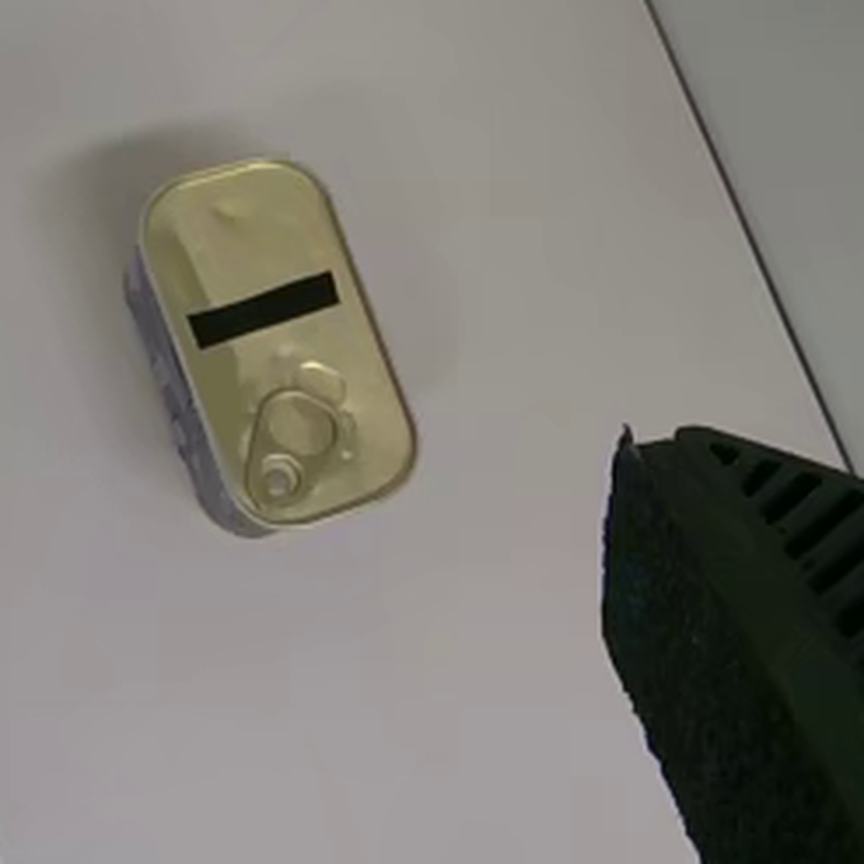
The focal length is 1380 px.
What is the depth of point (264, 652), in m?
0.400
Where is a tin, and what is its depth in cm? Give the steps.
Pixel: (278, 383)
Edge pixels: (200, 174), (324, 516)
Apparent size = sqrt((324 - 200)^2 + (516 - 174)^2) = 364 px
Physical size ≈ 9.9 cm
Distance = focal length * physical size / apparent size = 1380 * 9.9 / 364 = 37.5 cm
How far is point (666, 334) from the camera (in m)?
0.454
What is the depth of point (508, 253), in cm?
44.7
